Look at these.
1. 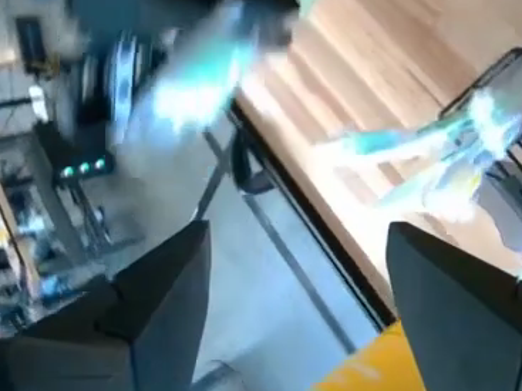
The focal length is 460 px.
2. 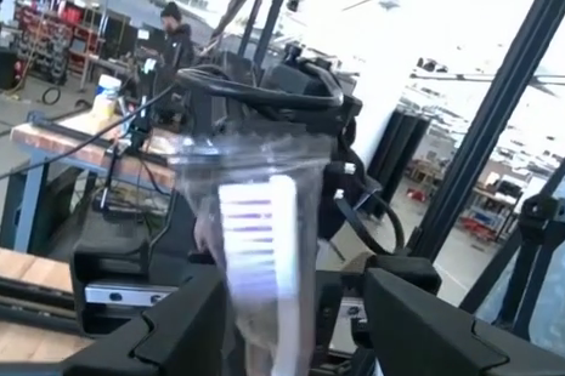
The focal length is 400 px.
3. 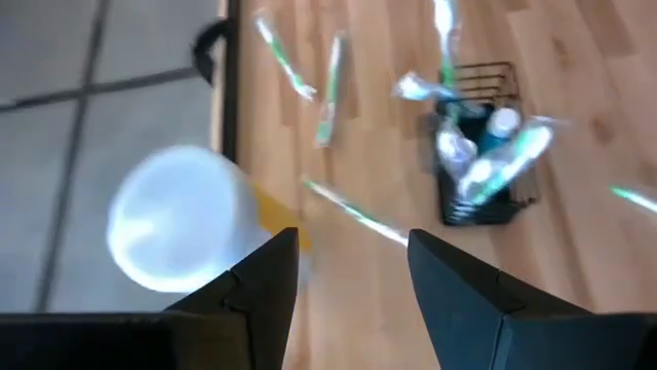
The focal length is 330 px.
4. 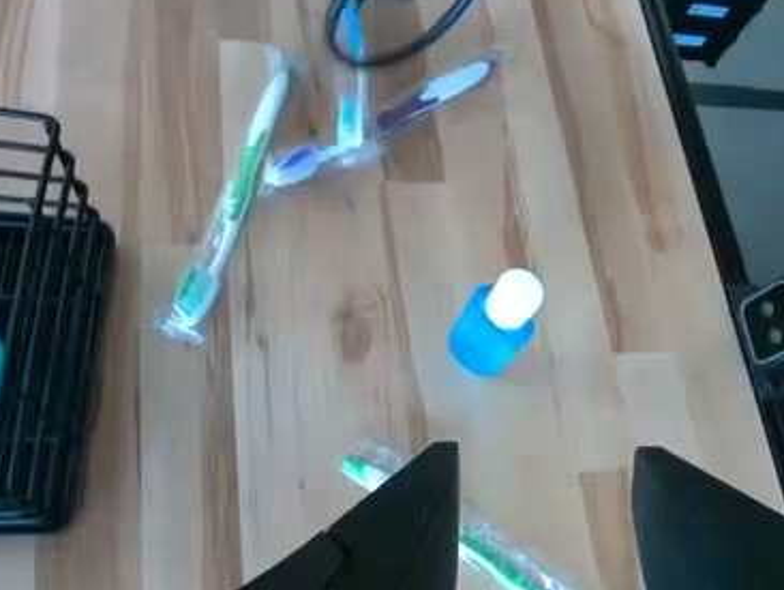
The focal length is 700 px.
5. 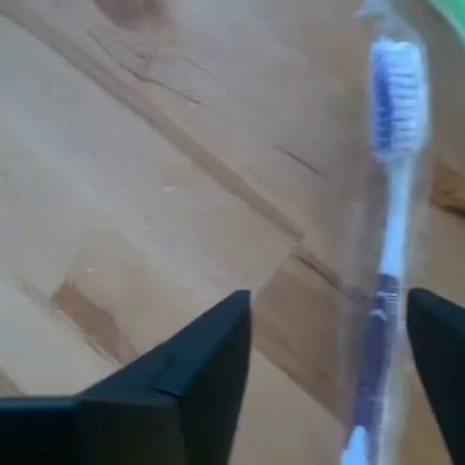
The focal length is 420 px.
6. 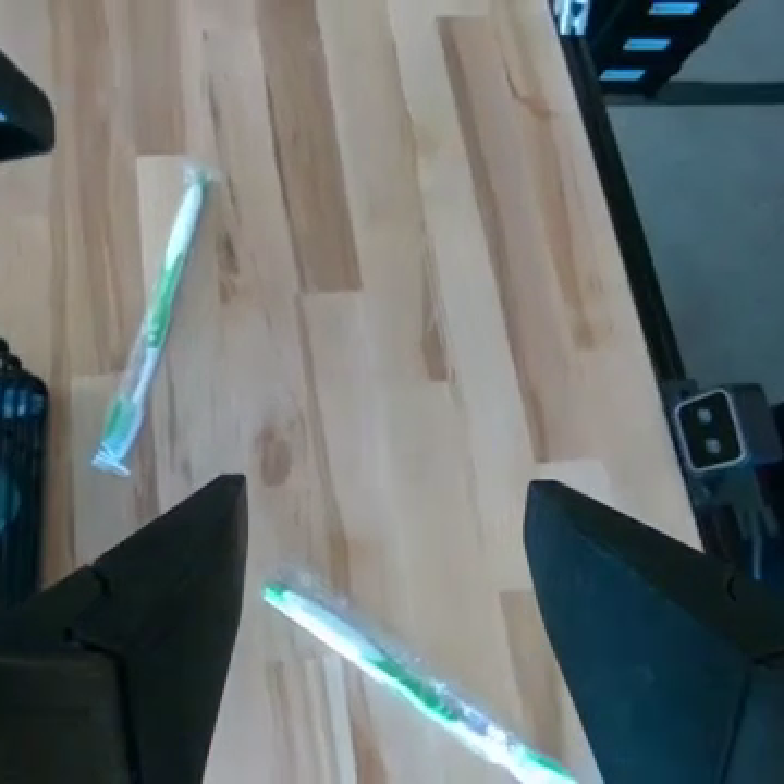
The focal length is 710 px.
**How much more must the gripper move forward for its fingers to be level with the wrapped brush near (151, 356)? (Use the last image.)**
~29 centimetres

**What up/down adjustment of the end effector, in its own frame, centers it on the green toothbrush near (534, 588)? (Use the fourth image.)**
down by 17 centimetres

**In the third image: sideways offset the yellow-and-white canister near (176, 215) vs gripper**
left by 12 centimetres

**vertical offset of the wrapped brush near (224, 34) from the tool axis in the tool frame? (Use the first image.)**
up by 4 centimetres

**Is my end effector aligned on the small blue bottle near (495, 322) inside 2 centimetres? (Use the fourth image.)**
nope

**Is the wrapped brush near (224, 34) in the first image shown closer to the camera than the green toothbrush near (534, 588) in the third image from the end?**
yep

